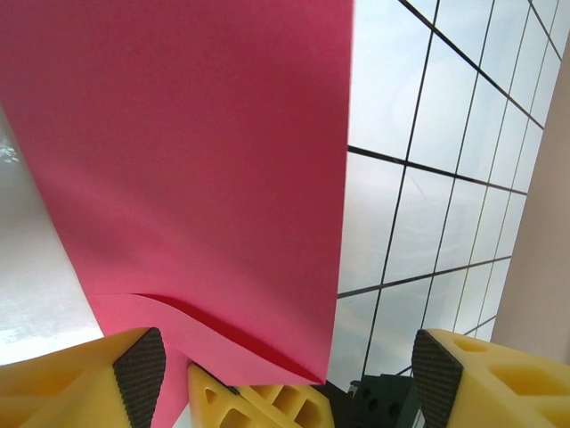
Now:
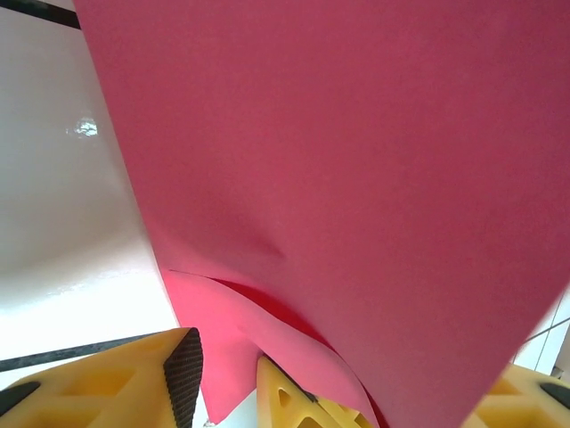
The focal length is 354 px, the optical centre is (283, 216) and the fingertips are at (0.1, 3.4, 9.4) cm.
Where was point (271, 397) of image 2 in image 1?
[199, 397]
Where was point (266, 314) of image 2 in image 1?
[189, 321]
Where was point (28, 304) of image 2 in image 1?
out of view
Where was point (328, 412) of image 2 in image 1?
[249, 401]
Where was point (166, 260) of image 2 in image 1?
[92, 286]
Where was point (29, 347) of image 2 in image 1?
out of view
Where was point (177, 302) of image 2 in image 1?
[106, 325]
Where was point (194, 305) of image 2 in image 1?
[123, 324]
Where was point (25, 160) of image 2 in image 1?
out of view
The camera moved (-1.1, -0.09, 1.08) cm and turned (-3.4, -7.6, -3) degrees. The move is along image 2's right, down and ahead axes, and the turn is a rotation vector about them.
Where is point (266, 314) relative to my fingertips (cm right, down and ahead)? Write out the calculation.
In image 1: (189, 321)
Lens distortion: small
Without the rotation = (189, 321) rotated by (3.4, 7.6, 3) degrees = (234, 292)
Disparity in x = 234 - 266 = -32 px
Pixels from centre = 234 - 283 = -49 px
Depth = (focal length · move right - pixels from centre · move ahead) / disparity = (354 · (-1.1) - (-49) · 1.08) / (-32) = (-389.4 - (-52.92)) / (-32) = -336.48 / (-32) = 10.5 cm
Right of the camera = (x - centre x) · depth / focal length = (266 - 283) · 10.5 / 354 = -0.5 cm
Down from the camera = (y - centre y) · depth / focal length = (314 - 216) · 10.5 / 354 = 2.9 cm
Offset = (right, down, depth) - fingertips = (-0.5, 2.9, 10.5) - (0.1, 3.4, 9.4) = (-0.6, -0.5, 1.1) cm
Is that point where the fingertips would close? maybe
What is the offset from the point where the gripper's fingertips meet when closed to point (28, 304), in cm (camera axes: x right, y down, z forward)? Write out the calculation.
In image 1: out of view, so can't triangulate
Depth by eye ≈ 10.4 cm
Right of the camera = (x - centre x) · depth / focal length = (28 - 283) · 10.4 / 354 = -7.5 cm
Down from the camera = (y - centre y) · depth / focal length = (304 - 216) · 10.4 / 354 = 2.6 cm
Offset = (right, down, depth) - fingertips = (-7.5, 2.6, 10.4) - (0.1, 3.4, 9.4) = (-7.6, -0.8, 1.0) cm
Is that point where the fingertips would close? no
